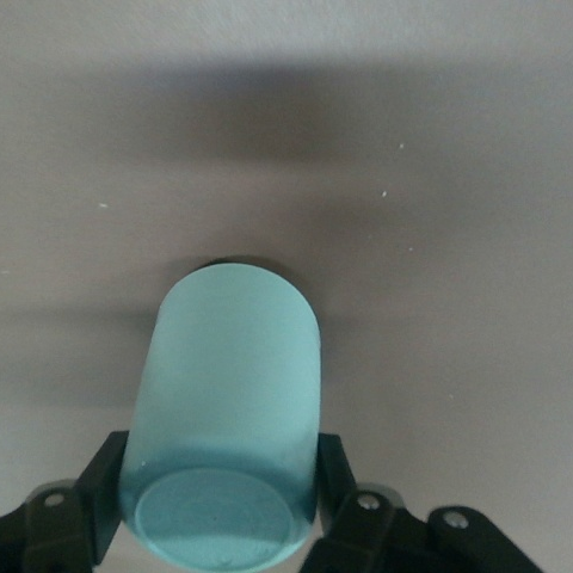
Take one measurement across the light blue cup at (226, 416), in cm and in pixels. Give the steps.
Actual span ≈ 5.7 cm
Edge pixels: (134, 413), (318, 420)
Span in the image = √((318 - 134)² + (420 - 413)²) = 184 px
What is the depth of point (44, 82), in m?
0.167
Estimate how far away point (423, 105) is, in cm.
16.3
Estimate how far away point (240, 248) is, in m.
0.193
